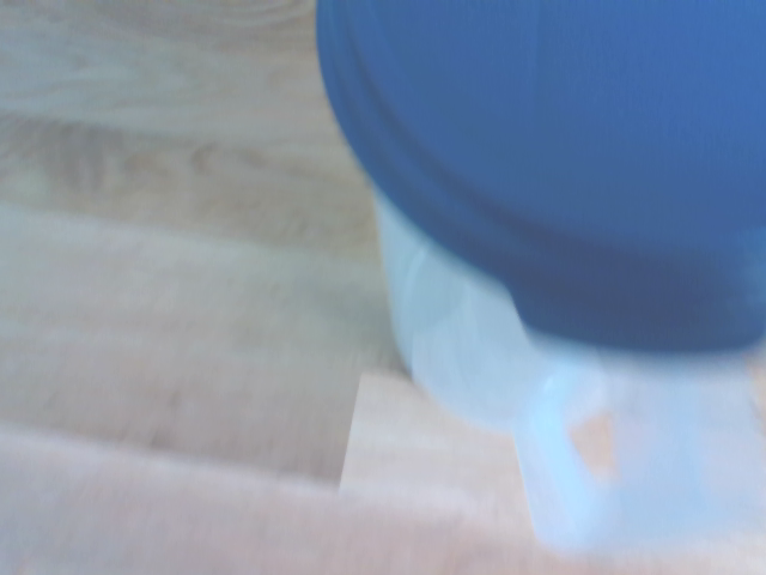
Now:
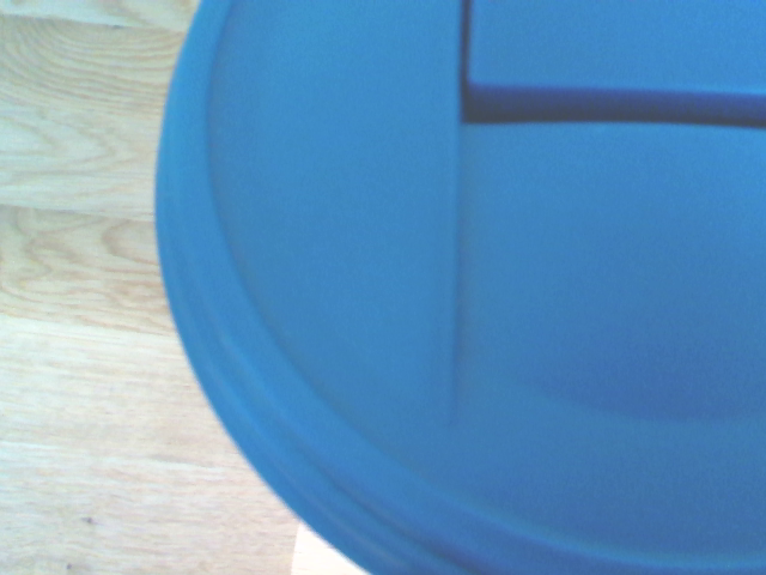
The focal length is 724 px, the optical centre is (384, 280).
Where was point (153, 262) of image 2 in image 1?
[235, 184]
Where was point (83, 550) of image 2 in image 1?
[165, 426]
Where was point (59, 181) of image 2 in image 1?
[154, 109]
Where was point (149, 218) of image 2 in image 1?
[230, 143]
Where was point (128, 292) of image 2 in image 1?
[212, 209]
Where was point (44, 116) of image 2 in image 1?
[142, 52]
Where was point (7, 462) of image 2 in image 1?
[101, 349]
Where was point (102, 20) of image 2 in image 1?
out of view
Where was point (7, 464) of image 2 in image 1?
[101, 350]
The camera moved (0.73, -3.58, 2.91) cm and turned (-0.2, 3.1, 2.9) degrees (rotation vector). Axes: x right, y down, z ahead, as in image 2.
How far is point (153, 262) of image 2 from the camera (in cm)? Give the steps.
In image 1: (235, 184)
Lens distortion: small
With the camera's turn undone = (235, 184) rotated by (0.2, -3.1, -2.9) degrees = (189, 189)
Shift in y = 189 - 262 = -73 px
Pixels from centre = 189 - 280 = -91 px
Depth = (focal length * move down - pixels from centre * move ahead) / shift = (724 * (-3.58) - (-91) * 2.91) / (-73) = (-2591.92 - (-264.81)) / (-73) = -2327.11 / (-73) = 31.9 cm
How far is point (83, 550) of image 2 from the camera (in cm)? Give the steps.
In image 1: (165, 426)
Lens distortion: small
With the camera's turn undone = (165, 426) rotated by (0.2, -3.1, -2.9) degrees = (129, 438)
Shift in y = 438 - 550 = -112 px
Pixels from centre = 438 - 280 = 158 px
Depth = (focal length * move down - pixels from centre * move ahead) / shift = (724 * (-3.58) - 158 * 2.91) / (-112) = (-2591.92 - 459.78) / (-112) = -3051.7 / (-112) = 27.2 cm
